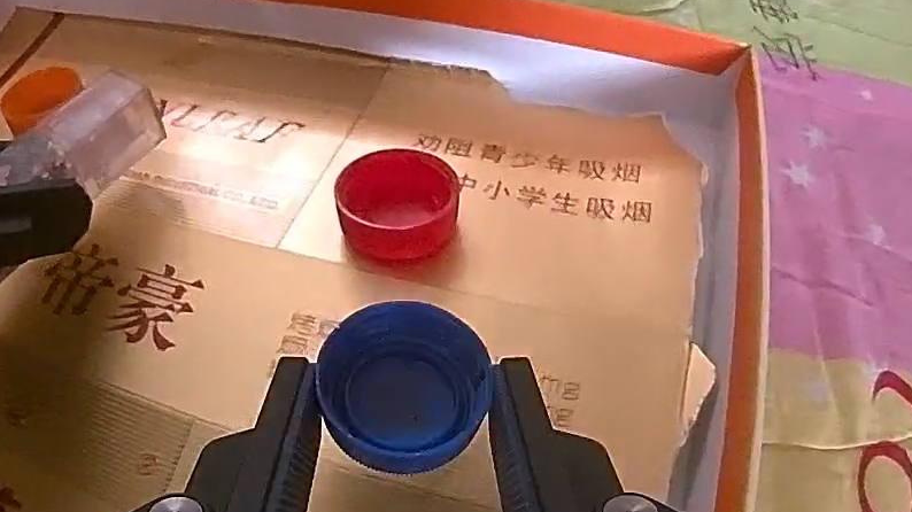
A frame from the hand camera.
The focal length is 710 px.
Question: How wide do my fingers need to spread to hold the red cap @ x=394, y=199? Give it in centimeters. Answer in JSON.
Answer: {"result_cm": 3.1}

Question: Of the two, the blue cap @ x=400, y=374 and the red cap @ x=394, y=199, which is closest to the camera? Answer in JSON.
Answer: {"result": "blue cap"}

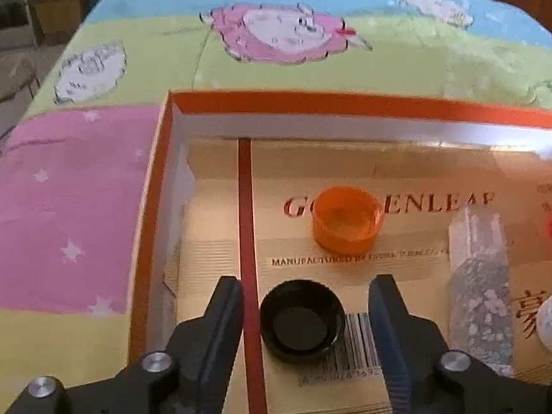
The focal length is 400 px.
Question: How wide do my fingers need to spread to hold the orange cap @ x=346, y=215? Give it in centimeters. Answer in JSON.
Answer: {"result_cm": 3.0}

